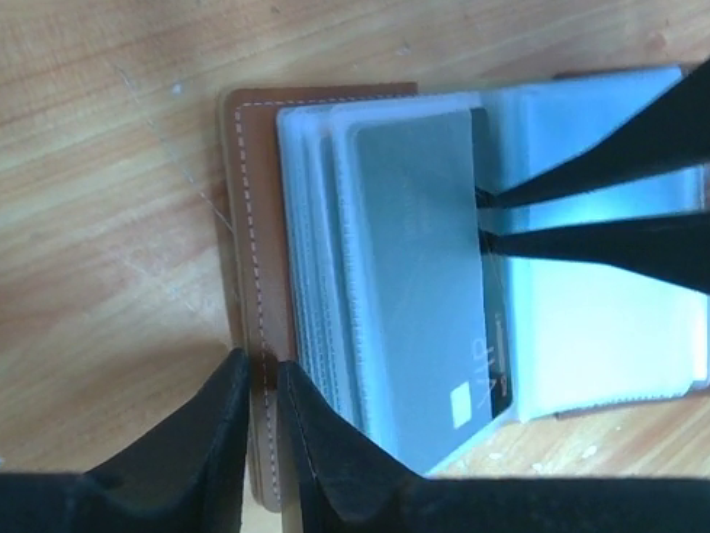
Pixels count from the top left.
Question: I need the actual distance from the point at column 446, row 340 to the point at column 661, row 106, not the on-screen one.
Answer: Around 3in

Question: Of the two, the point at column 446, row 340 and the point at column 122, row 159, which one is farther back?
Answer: The point at column 446, row 340

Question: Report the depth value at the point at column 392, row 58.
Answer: Around 7in

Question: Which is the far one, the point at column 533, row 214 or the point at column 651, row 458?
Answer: The point at column 651, row 458

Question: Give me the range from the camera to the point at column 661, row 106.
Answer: Around 5in

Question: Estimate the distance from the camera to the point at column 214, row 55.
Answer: Around 6in

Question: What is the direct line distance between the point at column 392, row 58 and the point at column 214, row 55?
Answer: Around 2in

